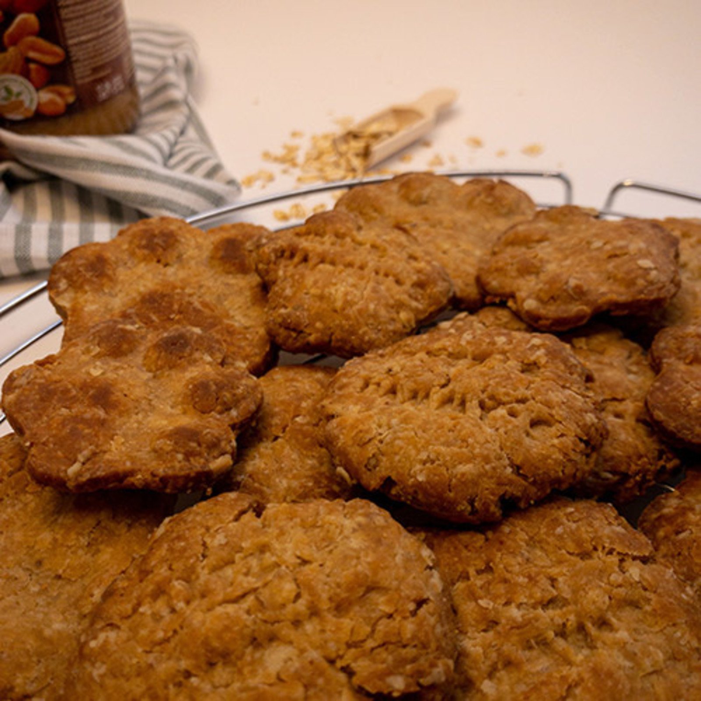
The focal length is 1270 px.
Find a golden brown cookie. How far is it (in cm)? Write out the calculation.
Pixel: (464, 419)
Endpoints: (327, 421), (601, 419)
Span in pixels = sqrt((601 - 327)^2 + (421 - 419)^2) = 274 px
Actual span: about 7.9 cm
Depth = focal length * actual span / span in pixels = 1270 * 7.9 / 274 = 36.6 cm
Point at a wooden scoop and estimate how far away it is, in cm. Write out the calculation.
Pixel: (394, 127)
Endpoints: (342, 154), (457, 93)
Span in pixels = sqrt((457 - 342)^2 + (154 - 93)^2) = 130 px
Actual span: about 5.8 cm
Depth = focal length * actual span / span in pixels = 1270 * 5.8 / 130 = 56.7 cm
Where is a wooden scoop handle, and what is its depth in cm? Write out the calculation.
Pixel: (434, 101)
Endpoints: (407, 108), (457, 93)
Span in pixels = sqrt((457 - 407)^2 + (108 - 93)^2) = 52 px
Actual span: about 2.4 cm
Depth = focal length * actual span / span in pixels = 1270 * 2.4 / 52 = 58.6 cm
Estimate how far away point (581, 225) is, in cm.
42.8
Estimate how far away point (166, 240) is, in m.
0.433
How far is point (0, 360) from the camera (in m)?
0.447
